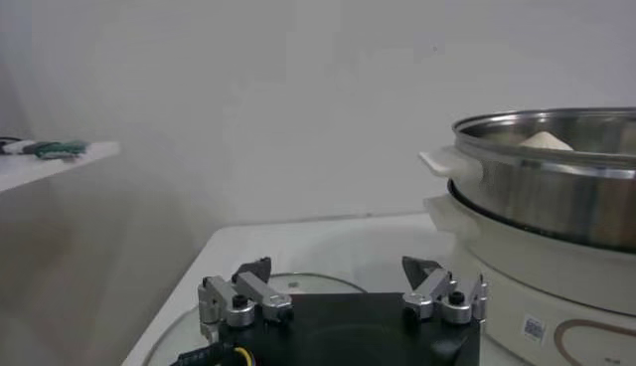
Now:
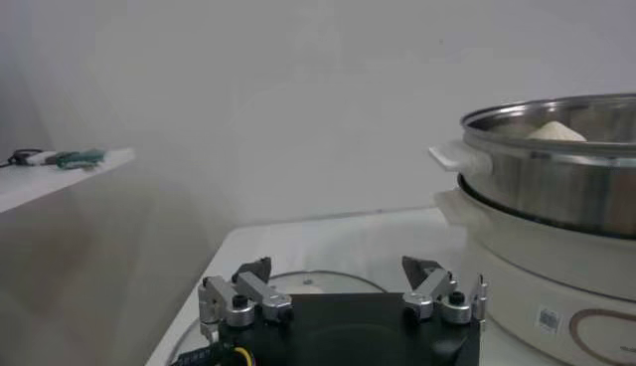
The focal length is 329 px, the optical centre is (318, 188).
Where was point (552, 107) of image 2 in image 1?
[542, 118]
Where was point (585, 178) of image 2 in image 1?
[574, 188]
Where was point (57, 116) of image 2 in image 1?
[40, 106]
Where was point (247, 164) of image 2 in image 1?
[237, 163]
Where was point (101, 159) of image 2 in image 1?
[83, 151]
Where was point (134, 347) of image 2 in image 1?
[112, 347]
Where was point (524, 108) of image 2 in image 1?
[515, 118]
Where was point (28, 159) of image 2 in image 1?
[4, 147]
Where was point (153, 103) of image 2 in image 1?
[142, 97]
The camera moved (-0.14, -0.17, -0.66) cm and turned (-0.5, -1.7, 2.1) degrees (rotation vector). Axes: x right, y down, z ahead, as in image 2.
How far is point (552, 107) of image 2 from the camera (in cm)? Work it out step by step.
In image 1: (542, 118)
Lens distortion: small
Without the rotation = (542, 118) rotated by (0.5, 1.7, -2.1) degrees = (554, 105)
Shift in x = 554 - 552 = 2 px, too small to triangulate
Depth by eye ≈ 44.5 cm
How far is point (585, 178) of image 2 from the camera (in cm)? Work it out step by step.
In image 1: (574, 188)
Lens distortion: small
Without the rotation = (574, 188) rotated by (0.5, 1.7, -2.1) degrees = (590, 175)
Shift in x = 590 - 585 = 5 px, too small to triangulate
Depth by eye ≈ 24.0 cm
